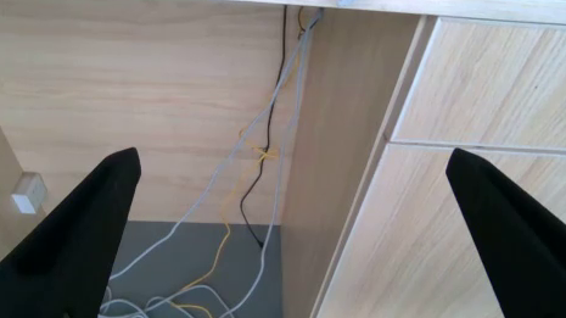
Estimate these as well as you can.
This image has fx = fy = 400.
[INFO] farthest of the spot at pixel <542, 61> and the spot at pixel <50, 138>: The spot at pixel <50, 138>.
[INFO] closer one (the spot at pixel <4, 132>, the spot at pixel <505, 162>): The spot at pixel <505, 162>.
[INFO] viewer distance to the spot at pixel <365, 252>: 535 mm.
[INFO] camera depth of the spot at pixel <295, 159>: 1025 mm.
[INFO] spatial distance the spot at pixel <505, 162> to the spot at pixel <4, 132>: 1102 mm.
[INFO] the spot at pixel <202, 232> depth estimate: 1254 mm.
